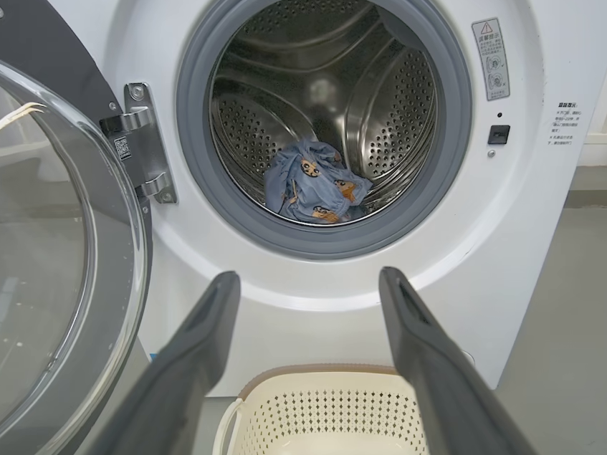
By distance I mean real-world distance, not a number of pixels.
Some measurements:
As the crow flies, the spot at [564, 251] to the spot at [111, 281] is 105.5 centimeters.
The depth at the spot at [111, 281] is 29.1 centimeters.
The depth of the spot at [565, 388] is 55.9 centimeters.
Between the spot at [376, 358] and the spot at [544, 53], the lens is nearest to the spot at [544, 53].
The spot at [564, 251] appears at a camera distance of 89.8 centimeters.
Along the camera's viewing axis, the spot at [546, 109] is 33.0 centimeters out.
